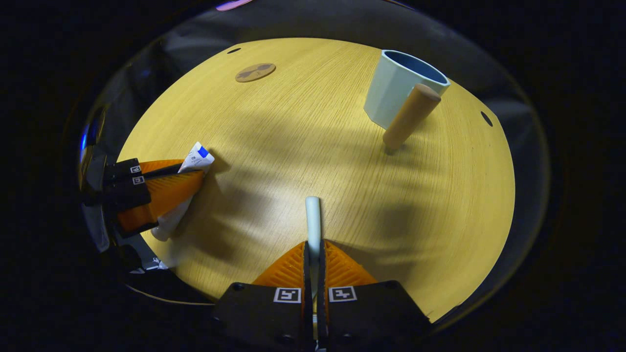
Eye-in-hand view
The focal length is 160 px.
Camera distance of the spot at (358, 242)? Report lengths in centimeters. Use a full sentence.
Relative to the camera, the spot at (358, 242) sits at a depth of 13.7 cm.

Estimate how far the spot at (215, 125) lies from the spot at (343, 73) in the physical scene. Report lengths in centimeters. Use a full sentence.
The segment joining the spot at (343, 73) and the spot at (215, 125) has a length of 23.7 cm.

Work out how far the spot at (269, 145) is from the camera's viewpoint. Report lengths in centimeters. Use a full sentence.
From the viewpoint of this photo, the spot at (269, 145) is 17.2 cm away.

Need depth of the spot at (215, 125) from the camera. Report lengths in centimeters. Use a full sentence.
The distance from the camera to the spot at (215, 125) is 18.6 cm.

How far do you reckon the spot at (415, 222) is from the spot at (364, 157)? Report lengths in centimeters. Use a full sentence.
The real-world distance between the spot at (415, 222) and the spot at (364, 157) is approximately 10.0 cm.

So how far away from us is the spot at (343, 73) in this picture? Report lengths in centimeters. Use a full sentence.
The depth of the spot at (343, 73) is 21.7 cm.

